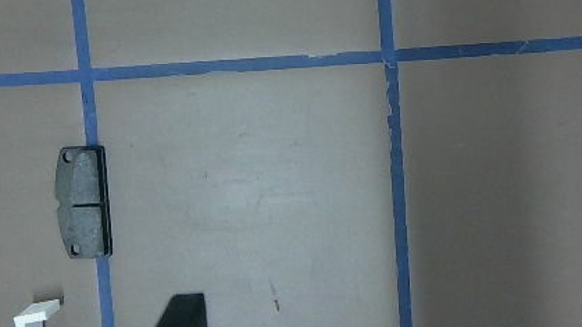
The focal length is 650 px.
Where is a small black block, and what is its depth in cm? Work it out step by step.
Pixel: (82, 202)
Endpoints: (78, 147), (86, 259)
Size in the image = √((86 - 78)² + (259 - 147)²) = 112 px
True size ≈ 9.3 cm
Distance from the camera = focal length · true size / size in the image = 650 · 9.3 / 112 = 54.0 cm
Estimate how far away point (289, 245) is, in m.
0.53
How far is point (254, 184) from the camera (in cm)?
52.8
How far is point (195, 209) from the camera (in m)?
0.53
